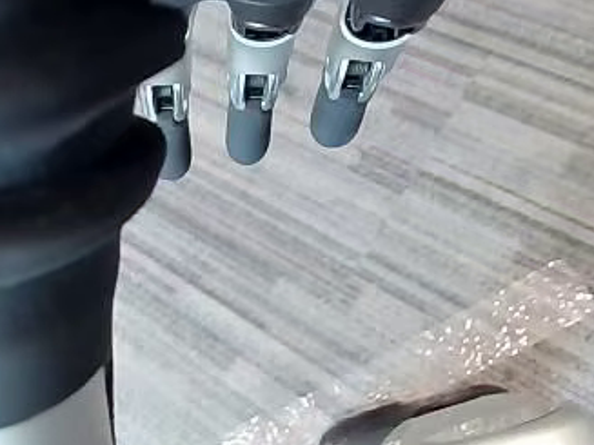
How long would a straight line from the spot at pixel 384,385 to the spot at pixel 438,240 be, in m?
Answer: 0.141
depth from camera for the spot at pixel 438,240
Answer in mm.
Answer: 539
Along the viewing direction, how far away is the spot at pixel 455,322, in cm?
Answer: 52.8
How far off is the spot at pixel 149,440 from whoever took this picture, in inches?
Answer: 21.9
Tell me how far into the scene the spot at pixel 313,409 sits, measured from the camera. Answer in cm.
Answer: 53.7
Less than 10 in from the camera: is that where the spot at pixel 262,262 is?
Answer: No
